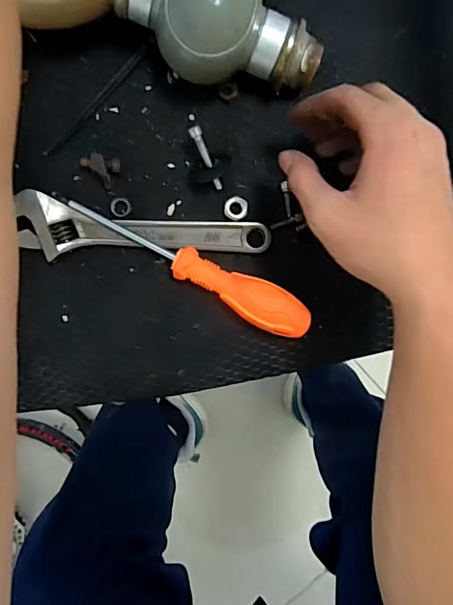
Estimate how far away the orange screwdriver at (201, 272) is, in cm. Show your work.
Edges: (52, 197), (310, 326)
True size across the view ≈ 20.7 cm
Apparent size = √((310 - 52)² + (326 - 197)²) = 288 px
Focal length ≈ 440 px
Depth = focal length · true size / apparent size = 440 · 20.7 / 288 = 31.6 cm
